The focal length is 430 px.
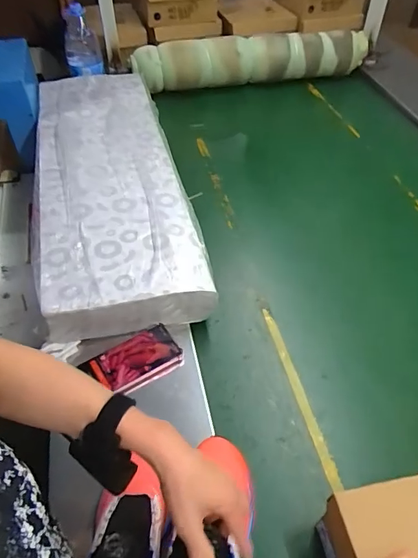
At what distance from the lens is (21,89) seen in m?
1.047

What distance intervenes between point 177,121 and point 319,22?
668 mm

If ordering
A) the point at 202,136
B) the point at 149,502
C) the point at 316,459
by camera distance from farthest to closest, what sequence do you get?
the point at 202,136, the point at 316,459, the point at 149,502

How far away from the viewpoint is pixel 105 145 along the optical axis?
99.2 centimetres

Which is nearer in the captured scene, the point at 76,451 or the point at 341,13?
the point at 76,451

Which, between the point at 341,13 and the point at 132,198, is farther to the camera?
the point at 341,13

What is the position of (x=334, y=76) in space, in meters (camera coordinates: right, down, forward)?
(0.429, -0.691, 1.471)

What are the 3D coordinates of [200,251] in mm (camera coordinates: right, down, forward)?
(-15, -50, 790)

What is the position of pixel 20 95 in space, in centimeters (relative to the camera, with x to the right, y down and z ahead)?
(-46.1, -44.8, 105.5)

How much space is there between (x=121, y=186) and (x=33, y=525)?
690 mm

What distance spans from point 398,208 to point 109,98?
77.9 cm

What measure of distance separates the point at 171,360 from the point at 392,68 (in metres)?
1.368

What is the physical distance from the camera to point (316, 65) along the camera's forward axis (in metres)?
1.467

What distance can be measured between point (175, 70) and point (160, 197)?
30.12 inches

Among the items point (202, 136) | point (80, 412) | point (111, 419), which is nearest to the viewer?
point (80, 412)

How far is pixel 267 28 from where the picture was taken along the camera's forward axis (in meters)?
1.429

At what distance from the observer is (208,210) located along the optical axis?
3.365ft

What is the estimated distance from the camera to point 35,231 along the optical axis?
0.808 m

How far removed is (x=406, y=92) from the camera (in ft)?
4.976

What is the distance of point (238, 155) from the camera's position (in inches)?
46.77

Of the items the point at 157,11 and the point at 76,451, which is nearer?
the point at 76,451

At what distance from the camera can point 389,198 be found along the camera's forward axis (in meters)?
1.058

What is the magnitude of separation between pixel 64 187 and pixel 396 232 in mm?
747
